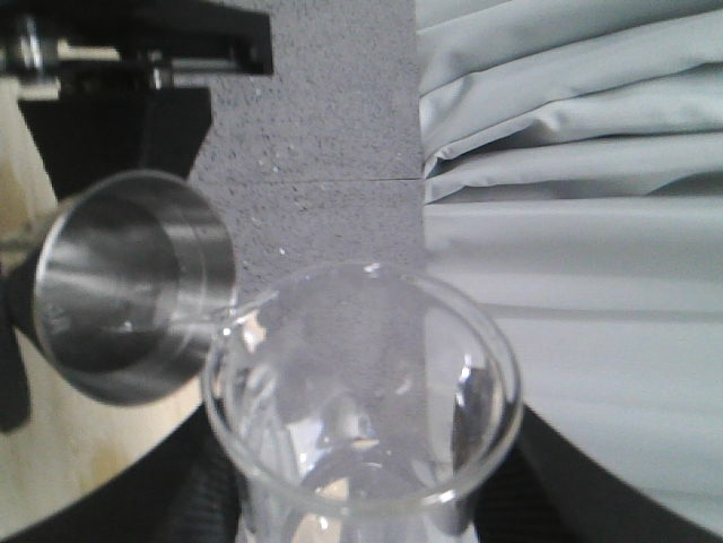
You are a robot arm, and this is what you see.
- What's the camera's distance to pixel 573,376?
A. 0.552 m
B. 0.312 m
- A. 0.552 m
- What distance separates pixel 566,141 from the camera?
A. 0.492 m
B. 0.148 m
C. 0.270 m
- A. 0.492 m
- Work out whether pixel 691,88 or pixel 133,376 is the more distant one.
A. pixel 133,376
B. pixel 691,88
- B. pixel 691,88
